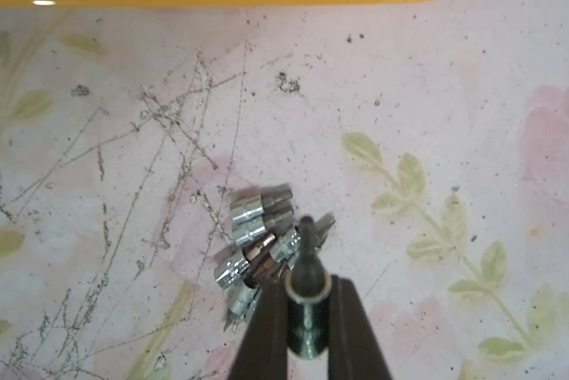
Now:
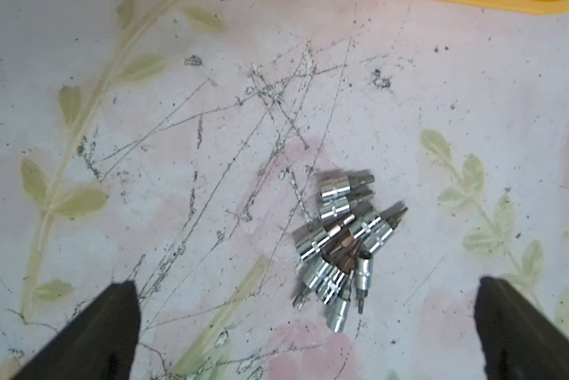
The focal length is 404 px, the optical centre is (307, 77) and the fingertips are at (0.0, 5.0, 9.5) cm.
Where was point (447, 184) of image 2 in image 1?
[381, 190]
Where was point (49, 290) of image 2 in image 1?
out of view
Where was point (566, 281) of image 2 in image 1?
[539, 284]
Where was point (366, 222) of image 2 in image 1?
[287, 243]
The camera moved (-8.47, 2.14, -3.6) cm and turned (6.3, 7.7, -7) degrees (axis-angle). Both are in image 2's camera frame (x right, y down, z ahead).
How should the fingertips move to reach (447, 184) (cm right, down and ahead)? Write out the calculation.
Same point in image 1: (381, 190)
Lens distortion: small
Corrected for the turn = (381, 190) rotated by (-6.3, -7.7, 7) degrees = (310, 243)
Disparity in x = 310 - 447 = -137 px
Pixels from centre = 310 - 307 = 3 px
Depth = (focal length · move right - pixels from centre · move ahead) / disparity = (404 · (-8.47) - 3 · (-3.6)) / (-137) = (-3421.88 - (-10.8)) / (-137) = -3411.08 / (-137) = 24.9 cm
Right of the camera ≈ 8.7 cm
Down from the camera ≈ 6.2 cm
Offset = (right, down, depth) - fingertips = (8.7, 6.2, 24.9) - (0.0, 5.0, 9.5) = (8.7, 1.2, 15.4) cm
Between the fingers? no
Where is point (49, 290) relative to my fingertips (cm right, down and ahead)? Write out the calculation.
Same point in image 1: out of view, so can't triangulate
Depth ≈ 22.7 cm
Right of the camera ≈ -14.5 cm
Down from the camera ≈ 11.2 cm
Offset = (right, down, depth) - fingertips = (-14.5, 11.2, 22.7) - (0.0, 5.0, 9.5) = (-14.5, 6.2, 13.2) cm
Between the fingers? no
